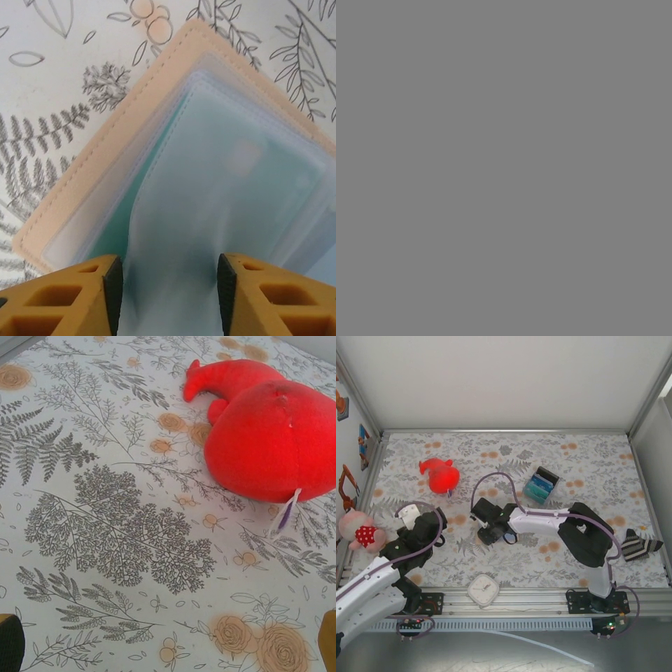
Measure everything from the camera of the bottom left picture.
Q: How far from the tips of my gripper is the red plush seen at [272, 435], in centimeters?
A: The separation between the fingertips and the red plush seen at [272, 435] measures 18.3 centimeters.
